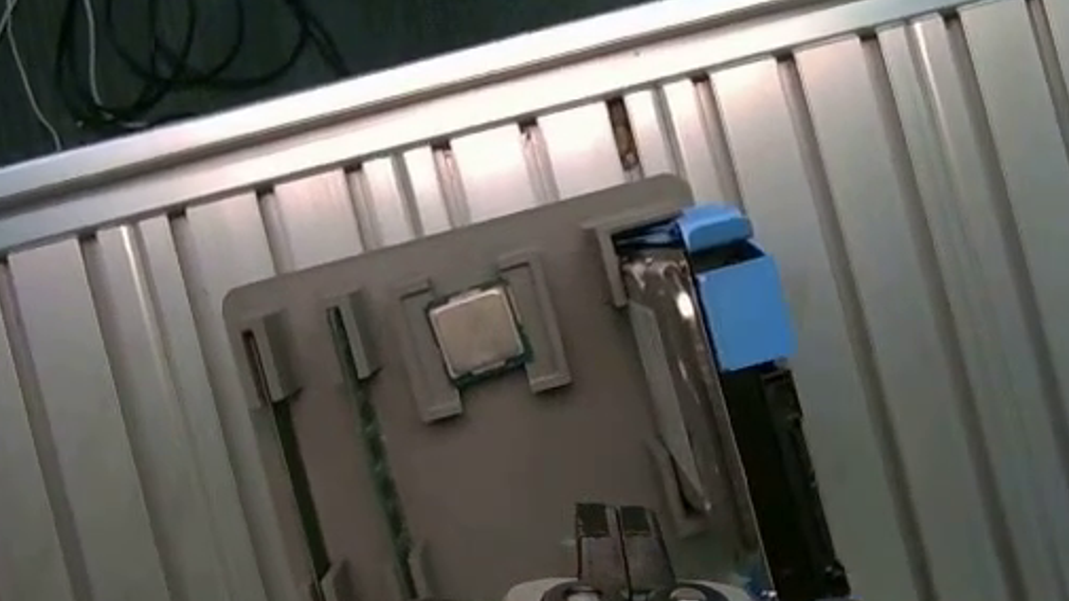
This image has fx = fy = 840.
- Is the processor seen at <475, 331>'s width under 20mm? (Y/N)
- N.
- Which has more distance from the camera: the processor seen at <475, 331> or the disk seen at <741, 312>?
- The processor.
- How far into the scene is the memory stick seen at <369, 449>, counting from the camera?
- 335mm.
